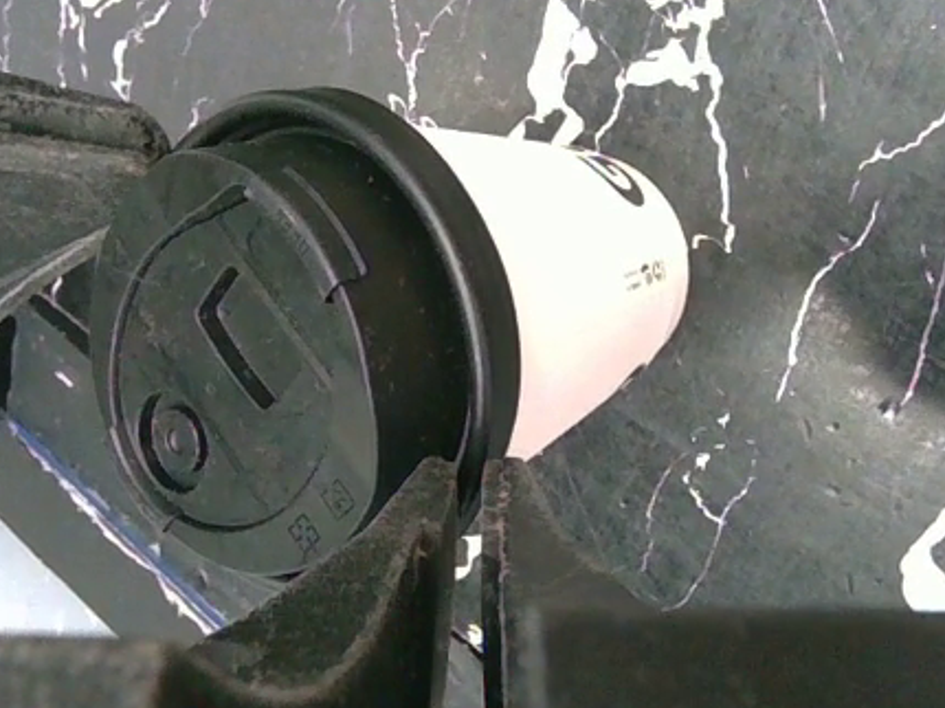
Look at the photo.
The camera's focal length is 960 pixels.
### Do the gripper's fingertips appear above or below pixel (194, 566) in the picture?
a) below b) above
b

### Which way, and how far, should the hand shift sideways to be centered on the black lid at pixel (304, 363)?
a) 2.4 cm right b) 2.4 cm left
b

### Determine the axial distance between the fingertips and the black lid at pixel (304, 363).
1.0 cm.

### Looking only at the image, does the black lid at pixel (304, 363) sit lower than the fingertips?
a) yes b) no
b

